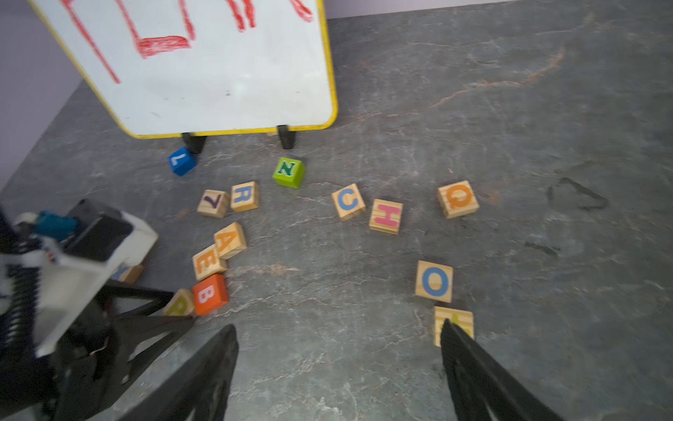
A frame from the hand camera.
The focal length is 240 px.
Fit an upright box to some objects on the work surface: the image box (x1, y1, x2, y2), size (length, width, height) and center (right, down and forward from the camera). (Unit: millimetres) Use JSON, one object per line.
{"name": "green letter block", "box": [273, 158, 305, 189], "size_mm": [30, 30, 20], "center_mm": [-57, -41, 295]}
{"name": "wooden letter block", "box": [197, 190, 230, 218], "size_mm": [32, 30, 16], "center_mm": [-156, -7, 305]}

